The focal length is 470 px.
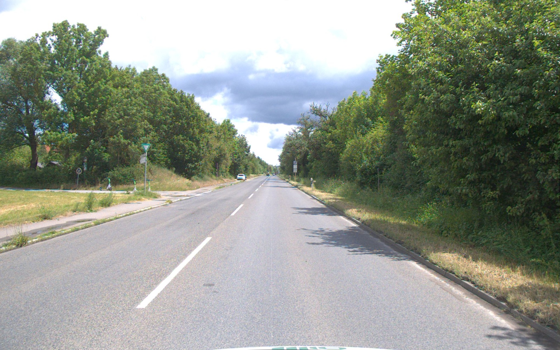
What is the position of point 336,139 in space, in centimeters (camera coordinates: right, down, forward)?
(568, -339, 5147)

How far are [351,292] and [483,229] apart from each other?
6.36m

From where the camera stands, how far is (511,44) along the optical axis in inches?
400

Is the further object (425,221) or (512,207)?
(425,221)

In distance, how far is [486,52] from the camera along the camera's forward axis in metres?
9.13

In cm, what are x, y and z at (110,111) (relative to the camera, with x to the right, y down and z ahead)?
(-1653, -547, 4471)

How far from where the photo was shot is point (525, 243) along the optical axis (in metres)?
9.16

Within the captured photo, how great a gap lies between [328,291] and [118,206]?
19.2 meters

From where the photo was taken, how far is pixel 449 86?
10.6 m

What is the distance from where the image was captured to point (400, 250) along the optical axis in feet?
32.2

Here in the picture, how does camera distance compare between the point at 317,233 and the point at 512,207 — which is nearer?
the point at 512,207

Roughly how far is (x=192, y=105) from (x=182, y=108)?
1.44m

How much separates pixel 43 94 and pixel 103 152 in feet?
25.1

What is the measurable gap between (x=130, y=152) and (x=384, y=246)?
38650 mm

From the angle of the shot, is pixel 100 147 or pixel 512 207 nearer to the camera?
pixel 512 207

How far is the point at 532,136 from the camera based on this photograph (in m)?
10.5

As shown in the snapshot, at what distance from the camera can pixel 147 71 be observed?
54.4 meters

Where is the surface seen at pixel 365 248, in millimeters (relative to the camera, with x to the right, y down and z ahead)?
(1705, 1529, 9893)

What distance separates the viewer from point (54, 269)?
7.89m

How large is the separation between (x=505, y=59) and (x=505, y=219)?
3.76 m

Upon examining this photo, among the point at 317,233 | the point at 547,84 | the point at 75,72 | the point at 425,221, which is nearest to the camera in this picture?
the point at 547,84

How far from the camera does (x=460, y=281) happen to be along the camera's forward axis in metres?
6.95

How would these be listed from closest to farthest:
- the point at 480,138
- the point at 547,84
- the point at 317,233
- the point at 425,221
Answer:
the point at 547,84, the point at 480,138, the point at 317,233, the point at 425,221
